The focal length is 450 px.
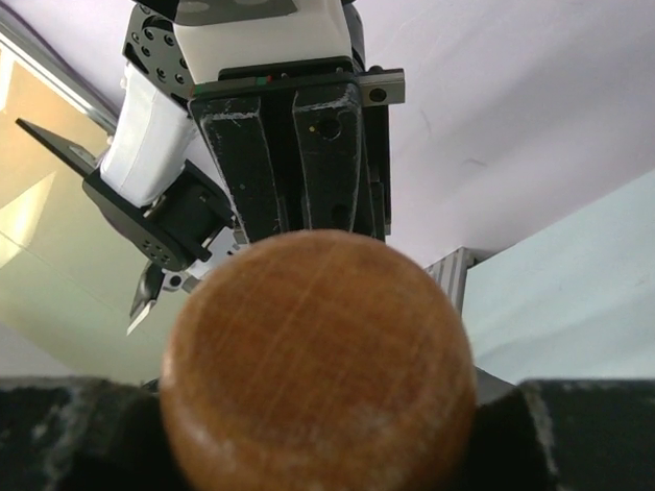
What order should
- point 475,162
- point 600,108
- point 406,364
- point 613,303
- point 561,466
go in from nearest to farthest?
point 561,466 < point 406,364 < point 613,303 < point 600,108 < point 475,162

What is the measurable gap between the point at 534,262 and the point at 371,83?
0.52 meters

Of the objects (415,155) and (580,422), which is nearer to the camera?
(580,422)

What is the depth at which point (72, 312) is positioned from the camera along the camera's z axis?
2.20 m

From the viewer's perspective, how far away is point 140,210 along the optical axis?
0.42m

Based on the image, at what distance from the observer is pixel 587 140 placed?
60.8 centimetres

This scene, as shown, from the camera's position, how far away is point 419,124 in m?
0.67

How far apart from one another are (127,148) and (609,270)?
0.50 meters

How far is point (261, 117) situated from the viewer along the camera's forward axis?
0.497 ft

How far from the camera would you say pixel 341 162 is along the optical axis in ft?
0.51

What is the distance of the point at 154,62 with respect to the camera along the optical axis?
10.32 inches

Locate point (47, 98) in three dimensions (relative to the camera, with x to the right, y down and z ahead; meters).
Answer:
(-0.551, -0.289, 0.879)

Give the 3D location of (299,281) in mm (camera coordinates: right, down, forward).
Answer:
(-4, 5, 66)

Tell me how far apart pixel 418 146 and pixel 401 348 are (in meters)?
0.67

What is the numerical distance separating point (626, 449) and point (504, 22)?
0.62m

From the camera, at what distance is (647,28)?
1.665 feet

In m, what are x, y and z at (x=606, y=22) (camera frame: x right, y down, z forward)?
(0.325, -0.260, 0.515)

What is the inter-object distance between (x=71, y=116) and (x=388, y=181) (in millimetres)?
880

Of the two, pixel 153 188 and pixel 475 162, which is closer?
pixel 153 188

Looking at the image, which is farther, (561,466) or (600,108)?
(600,108)

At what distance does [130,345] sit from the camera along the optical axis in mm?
2151

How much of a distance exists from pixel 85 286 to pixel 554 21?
82.68 inches

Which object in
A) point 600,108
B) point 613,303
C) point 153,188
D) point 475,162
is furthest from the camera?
point 475,162
